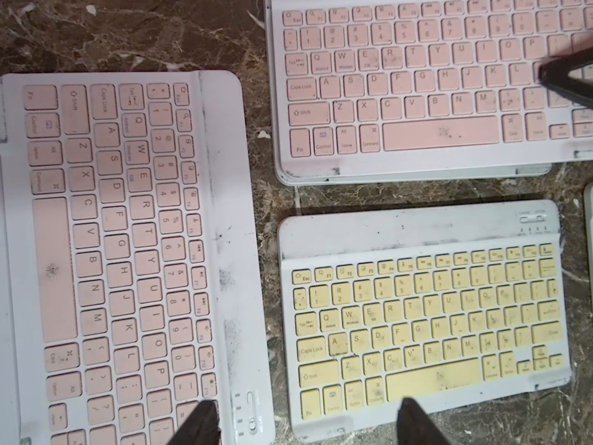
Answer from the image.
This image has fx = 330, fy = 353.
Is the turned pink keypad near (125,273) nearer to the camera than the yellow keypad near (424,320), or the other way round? It's the turned pink keypad.
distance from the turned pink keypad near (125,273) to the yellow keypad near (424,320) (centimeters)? 22 cm or so.
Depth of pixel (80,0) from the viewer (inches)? Roughly 9 in.
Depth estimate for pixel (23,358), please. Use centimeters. 20 cm, roughly.
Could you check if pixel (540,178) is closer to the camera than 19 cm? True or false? false
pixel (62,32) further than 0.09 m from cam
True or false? true
